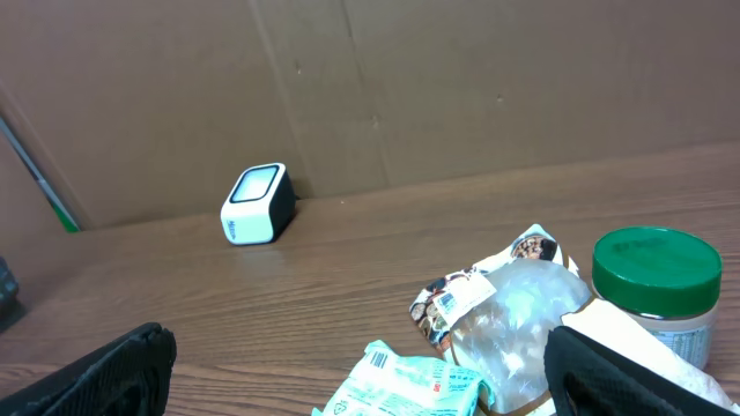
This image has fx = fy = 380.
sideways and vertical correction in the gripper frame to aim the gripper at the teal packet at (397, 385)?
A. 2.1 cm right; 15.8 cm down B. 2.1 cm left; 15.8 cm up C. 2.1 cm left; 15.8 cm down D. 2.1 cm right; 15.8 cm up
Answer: A
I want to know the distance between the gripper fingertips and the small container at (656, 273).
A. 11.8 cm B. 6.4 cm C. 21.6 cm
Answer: C
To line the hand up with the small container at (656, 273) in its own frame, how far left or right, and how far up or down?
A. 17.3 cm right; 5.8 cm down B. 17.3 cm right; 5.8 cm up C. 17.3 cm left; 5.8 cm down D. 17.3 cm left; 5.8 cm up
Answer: A
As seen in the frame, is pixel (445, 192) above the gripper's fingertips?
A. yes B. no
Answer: A
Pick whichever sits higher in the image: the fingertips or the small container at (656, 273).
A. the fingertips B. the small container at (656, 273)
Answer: B
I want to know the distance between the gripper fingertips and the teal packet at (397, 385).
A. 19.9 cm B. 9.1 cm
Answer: A
